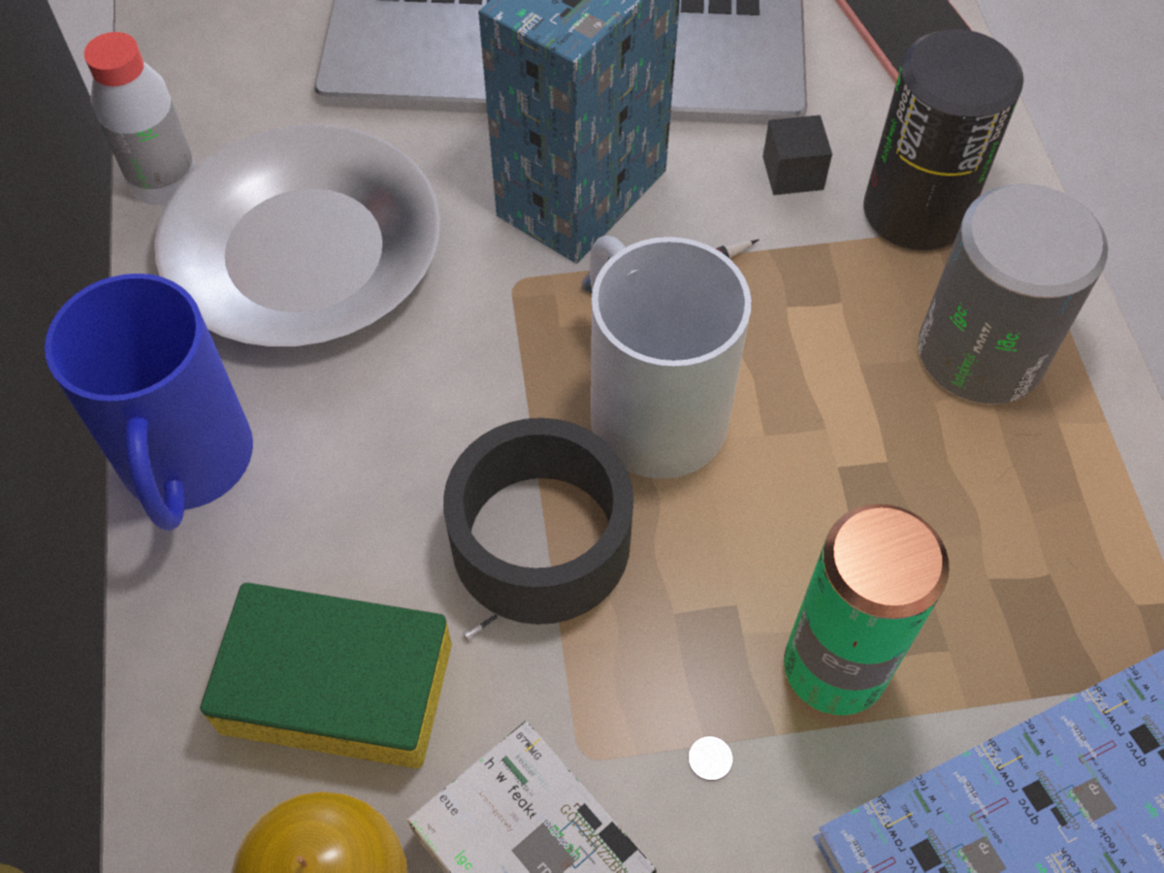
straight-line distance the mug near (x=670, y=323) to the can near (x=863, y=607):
0.235 m
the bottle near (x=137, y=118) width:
0.043 m
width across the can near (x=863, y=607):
0.050 m
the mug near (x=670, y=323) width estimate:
0.075 m
